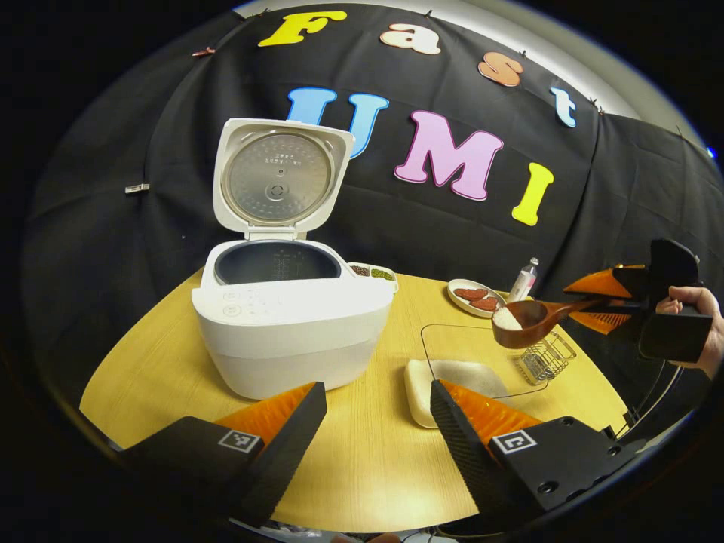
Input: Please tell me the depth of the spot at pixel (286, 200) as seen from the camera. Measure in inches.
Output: 16.7 in.
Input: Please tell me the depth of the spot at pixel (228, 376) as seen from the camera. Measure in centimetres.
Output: 22.3 cm.
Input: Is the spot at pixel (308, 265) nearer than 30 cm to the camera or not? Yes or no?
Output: No.
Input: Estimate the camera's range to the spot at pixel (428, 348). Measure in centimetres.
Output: 46.5 cm.
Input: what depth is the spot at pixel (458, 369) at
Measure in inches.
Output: 14.8 in.
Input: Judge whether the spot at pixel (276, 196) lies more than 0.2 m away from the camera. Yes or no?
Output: Yes.
